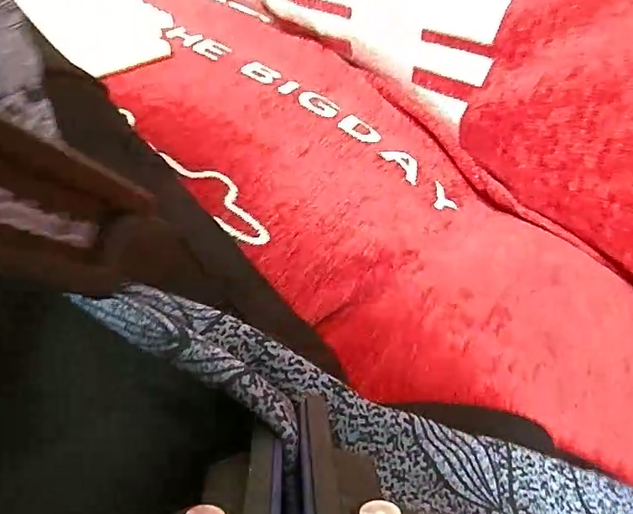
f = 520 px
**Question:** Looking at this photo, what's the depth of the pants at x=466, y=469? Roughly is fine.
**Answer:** Approx. 5 inches.

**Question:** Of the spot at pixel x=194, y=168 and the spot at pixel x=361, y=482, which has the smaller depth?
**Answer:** The spot at pixel x=361, y=482.

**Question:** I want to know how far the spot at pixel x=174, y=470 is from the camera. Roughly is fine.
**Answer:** Approx. 5 inches.

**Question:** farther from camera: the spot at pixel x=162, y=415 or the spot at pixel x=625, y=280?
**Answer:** The spot at pixel x=625, y=280.

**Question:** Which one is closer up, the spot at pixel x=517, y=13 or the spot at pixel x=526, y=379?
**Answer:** The spot at pixel x=526, y=379.

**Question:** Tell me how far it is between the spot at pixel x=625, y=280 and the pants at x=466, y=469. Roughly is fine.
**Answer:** Approx. 11 inches.

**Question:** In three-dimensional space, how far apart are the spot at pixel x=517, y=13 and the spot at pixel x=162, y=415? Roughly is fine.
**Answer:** Approx. 13 inches.

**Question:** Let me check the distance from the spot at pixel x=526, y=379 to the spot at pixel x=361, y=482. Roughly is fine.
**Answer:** Approx. 7 inches.

